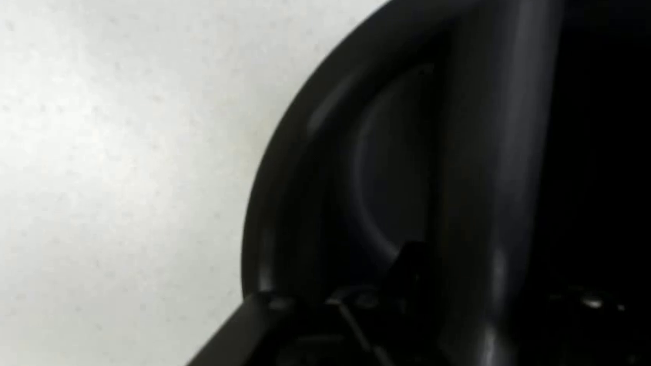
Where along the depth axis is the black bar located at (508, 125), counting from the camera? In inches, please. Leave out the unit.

4.8

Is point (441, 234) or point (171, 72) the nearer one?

point (441, 234)

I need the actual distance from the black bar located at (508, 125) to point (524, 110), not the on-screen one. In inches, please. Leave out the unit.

0.2

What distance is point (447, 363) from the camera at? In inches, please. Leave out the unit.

3.7

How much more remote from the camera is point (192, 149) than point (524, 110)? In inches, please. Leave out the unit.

6.9

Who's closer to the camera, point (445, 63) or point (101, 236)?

point (445, 63)

